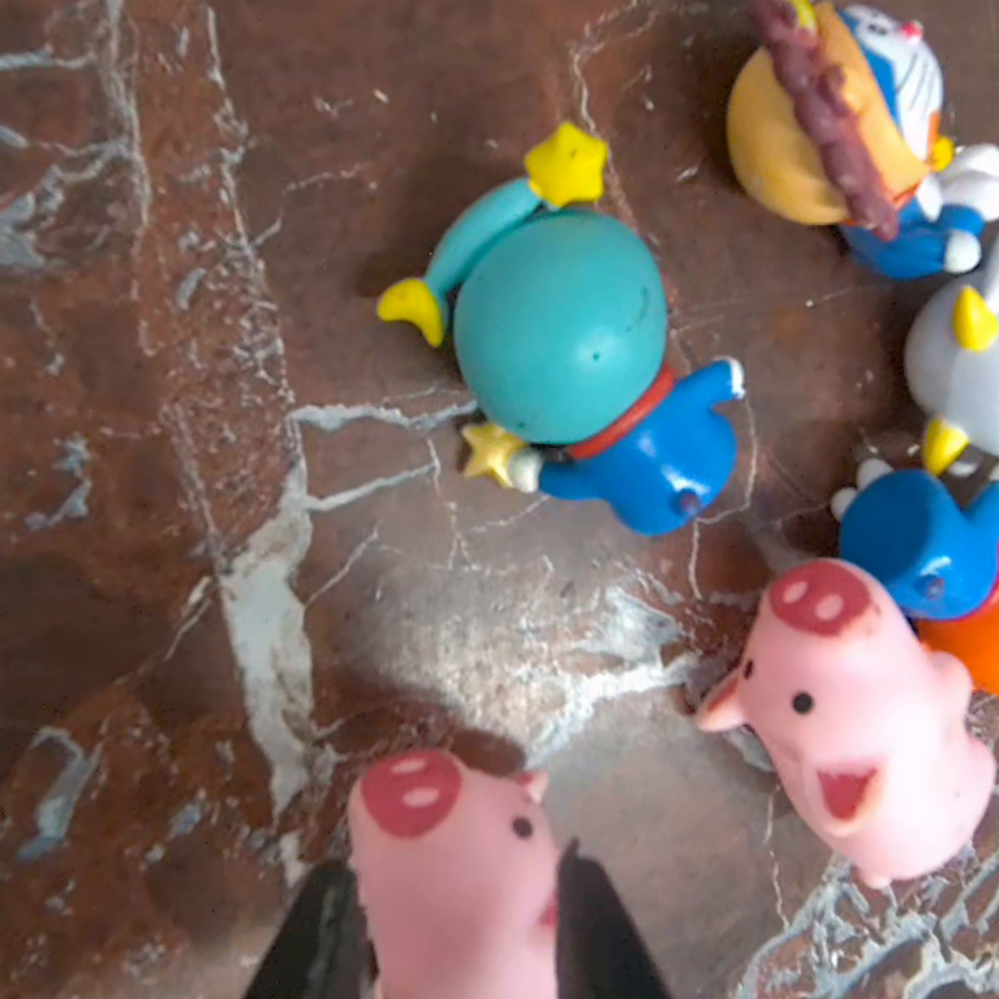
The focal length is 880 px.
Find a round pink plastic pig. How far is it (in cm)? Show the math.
Pixel: (839, 689)
Opposite edges: (755, 621), (975, 830)
Apparent span = √((975 - 755)² + (830 - 621)²) = 303 px
Real span ≈ 4.5 cm
Depth = focal length × real span / apparent span = 880 × 4.5 / 303 = 13.1 cm
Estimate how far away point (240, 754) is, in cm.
12.2
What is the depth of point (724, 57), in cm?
13.8
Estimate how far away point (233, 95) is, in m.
0.115
